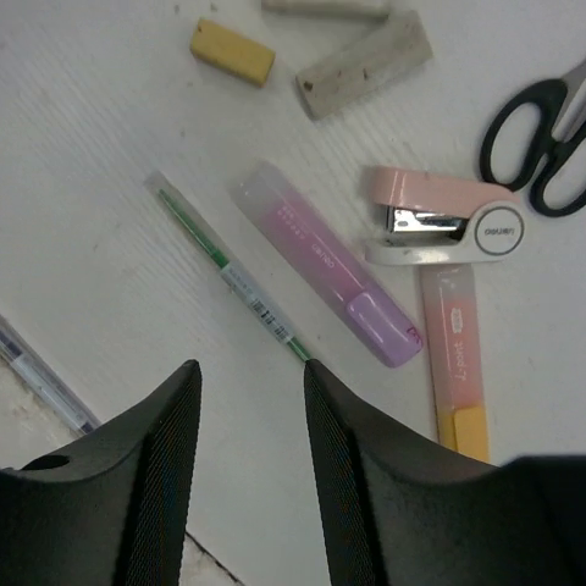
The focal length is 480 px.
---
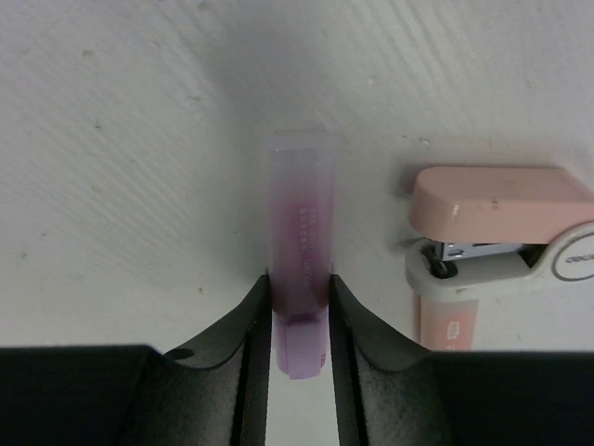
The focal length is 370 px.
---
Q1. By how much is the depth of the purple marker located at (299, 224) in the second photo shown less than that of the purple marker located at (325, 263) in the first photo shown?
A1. 4 inches

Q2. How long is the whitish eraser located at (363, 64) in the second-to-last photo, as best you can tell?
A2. 2 inches

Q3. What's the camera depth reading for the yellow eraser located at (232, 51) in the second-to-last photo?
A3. 7 inches

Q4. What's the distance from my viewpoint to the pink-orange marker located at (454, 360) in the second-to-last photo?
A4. 9 inches

